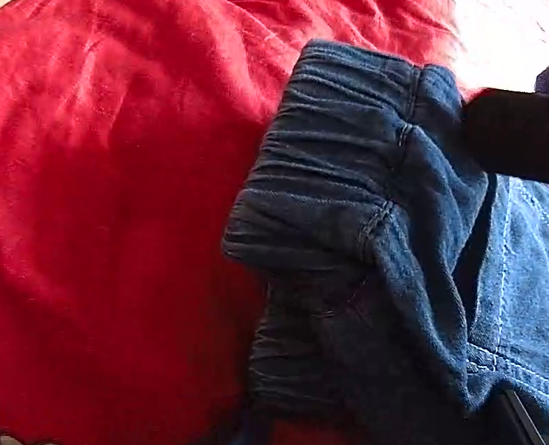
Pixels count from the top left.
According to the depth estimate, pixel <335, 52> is 122 millimetres from the camera.
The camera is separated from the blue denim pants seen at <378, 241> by 93 millimetres.
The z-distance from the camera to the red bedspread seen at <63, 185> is 130 millimetres.
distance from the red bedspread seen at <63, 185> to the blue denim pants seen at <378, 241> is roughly 102 millimetres
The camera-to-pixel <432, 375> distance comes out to 90 millimetres.
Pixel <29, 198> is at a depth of 122 millimetres.
